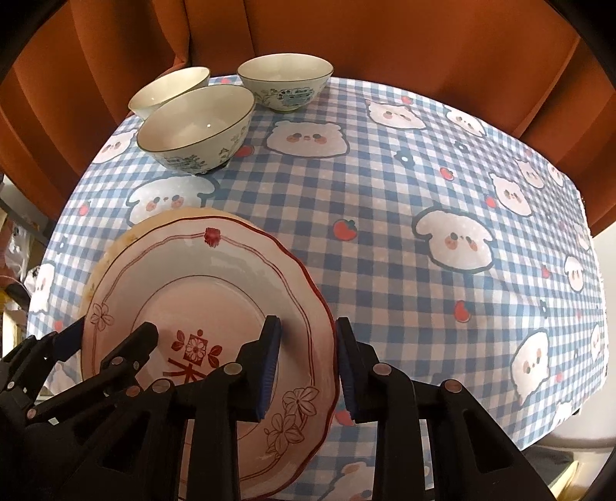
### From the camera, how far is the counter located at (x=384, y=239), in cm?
about 21.5 cm

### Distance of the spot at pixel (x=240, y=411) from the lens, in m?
about 0.062 m

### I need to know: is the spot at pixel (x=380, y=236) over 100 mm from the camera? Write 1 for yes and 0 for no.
1

